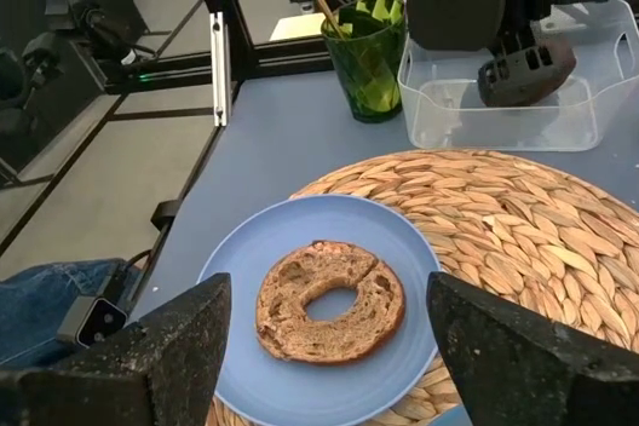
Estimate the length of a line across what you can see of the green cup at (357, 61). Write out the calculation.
Real size ≈ 7.1 cm
Endpoints: (332, 61), (399, 61)
Apparent size = 399 - 332 = 67 px
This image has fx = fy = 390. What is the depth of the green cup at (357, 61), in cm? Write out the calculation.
Distance = focal length × real size / apparent size = 390 × 7.1 / 67 = 41.3 cm
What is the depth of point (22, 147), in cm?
219.6
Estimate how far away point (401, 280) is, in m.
0.302
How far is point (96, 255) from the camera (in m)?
1.593
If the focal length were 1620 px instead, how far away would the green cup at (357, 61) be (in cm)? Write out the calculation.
Distance = focal length × real size / apparent size = 1620 × 7.1 / 67 = 171.7 cm
